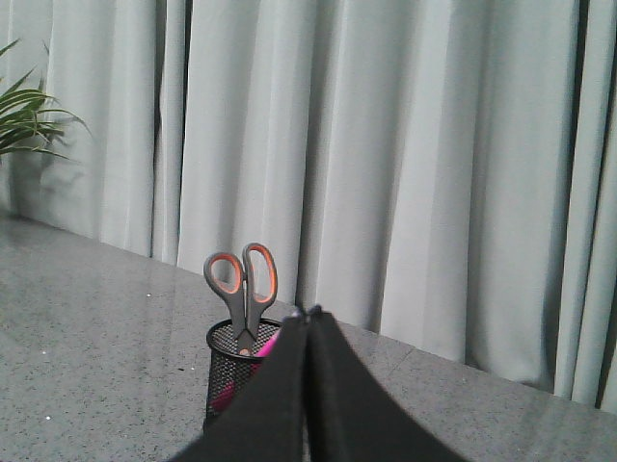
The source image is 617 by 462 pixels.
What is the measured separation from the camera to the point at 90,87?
0.983m

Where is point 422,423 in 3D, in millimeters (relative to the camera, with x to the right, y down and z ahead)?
(121, 223, 522)

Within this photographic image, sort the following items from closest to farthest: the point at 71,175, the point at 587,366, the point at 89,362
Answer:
the point at 89,362, the point at 587,366, the point at 71,175

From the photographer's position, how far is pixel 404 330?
720mm

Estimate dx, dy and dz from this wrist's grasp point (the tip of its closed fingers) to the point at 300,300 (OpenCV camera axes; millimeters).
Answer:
(-21, 109, 712)

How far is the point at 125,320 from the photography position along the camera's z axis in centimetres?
67.4

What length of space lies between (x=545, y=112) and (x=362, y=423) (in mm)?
645

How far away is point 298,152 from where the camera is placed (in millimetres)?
784

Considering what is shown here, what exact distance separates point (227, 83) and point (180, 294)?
37.8 centimetres

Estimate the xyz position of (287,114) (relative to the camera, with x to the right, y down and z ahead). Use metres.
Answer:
(-0.040, -0.175, 0.770)

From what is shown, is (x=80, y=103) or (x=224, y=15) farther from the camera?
(x=80, y=103)

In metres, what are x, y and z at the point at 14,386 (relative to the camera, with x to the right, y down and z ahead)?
(-0.306, 0.170, 0.490)

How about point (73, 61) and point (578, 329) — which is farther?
point (73, 61)

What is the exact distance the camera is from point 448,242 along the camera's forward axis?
671 millimetres

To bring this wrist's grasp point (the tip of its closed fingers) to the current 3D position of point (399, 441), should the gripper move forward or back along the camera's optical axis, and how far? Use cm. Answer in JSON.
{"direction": "back", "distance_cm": 5.3}

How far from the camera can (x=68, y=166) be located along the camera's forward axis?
41.28 inches

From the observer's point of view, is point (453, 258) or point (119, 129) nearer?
point (453, 258)

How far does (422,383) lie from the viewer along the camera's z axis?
60.7 centimetres

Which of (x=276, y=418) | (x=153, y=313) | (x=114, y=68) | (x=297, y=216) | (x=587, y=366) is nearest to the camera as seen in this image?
(x=276, y=418)

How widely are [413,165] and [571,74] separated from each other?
0.732 feet

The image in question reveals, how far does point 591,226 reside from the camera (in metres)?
0.595

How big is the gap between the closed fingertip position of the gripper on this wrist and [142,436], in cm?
39.8

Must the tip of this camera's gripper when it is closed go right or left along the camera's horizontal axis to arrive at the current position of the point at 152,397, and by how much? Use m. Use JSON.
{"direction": "left", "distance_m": 0.169}

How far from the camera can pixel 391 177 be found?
732mm

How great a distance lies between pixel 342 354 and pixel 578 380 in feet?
2.149

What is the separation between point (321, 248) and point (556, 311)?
34.8 cm

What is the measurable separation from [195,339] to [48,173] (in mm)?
677
